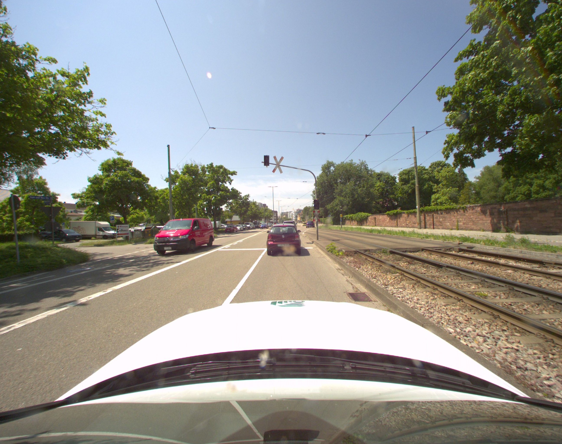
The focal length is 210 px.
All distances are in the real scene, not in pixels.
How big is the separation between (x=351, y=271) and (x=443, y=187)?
8453cm

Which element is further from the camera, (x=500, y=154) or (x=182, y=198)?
(x=182, y=198)

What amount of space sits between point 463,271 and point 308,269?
166 inches

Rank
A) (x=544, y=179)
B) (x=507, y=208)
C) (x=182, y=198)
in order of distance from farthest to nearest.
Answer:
1. (x=544, y=179)
2. (x=182, y=198)
3. (x=507, y=208)

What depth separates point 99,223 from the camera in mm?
36259

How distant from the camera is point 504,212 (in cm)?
1397

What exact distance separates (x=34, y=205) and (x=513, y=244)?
49.0 m

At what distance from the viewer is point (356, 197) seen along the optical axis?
5137 cm

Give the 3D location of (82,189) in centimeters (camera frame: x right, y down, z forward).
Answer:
(-2126, -322, 2209)

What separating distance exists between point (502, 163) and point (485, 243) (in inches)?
269

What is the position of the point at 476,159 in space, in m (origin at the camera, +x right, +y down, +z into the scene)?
(13.78, -4.37, 15.10)

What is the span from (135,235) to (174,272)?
95.4ft

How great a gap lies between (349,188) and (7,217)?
58.4 metres

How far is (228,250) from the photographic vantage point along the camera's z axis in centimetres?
1196

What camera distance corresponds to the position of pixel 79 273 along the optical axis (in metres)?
7.49

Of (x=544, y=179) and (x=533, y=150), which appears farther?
(x=544, y=179)

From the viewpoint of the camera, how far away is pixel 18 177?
15.2m

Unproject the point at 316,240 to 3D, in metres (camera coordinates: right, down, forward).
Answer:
(2.21, 1.43, 15.01)

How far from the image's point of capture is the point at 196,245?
12197 millimetres

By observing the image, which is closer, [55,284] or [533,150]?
[55,284]

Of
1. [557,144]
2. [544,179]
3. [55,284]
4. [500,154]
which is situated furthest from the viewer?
[544,179]

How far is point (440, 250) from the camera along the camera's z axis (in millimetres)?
8696

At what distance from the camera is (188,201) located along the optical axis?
24.9 metres
